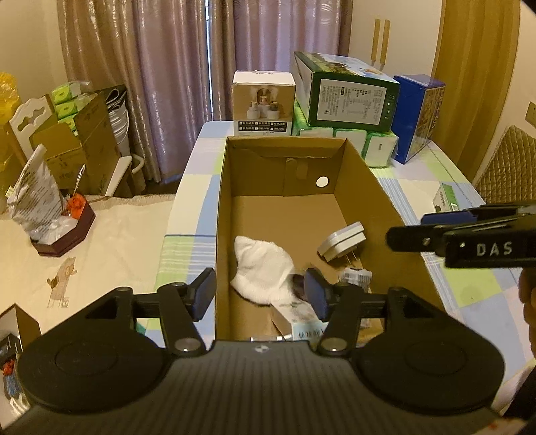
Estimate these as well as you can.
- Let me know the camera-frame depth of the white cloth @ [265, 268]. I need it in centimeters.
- around 31.9 cm
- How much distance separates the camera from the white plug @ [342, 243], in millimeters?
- around 336 mm
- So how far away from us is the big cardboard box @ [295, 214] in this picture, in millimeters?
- around 454 mm
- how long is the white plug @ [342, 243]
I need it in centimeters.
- around 7.6 cm
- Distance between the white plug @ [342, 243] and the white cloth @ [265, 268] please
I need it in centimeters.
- around 11.4 cm
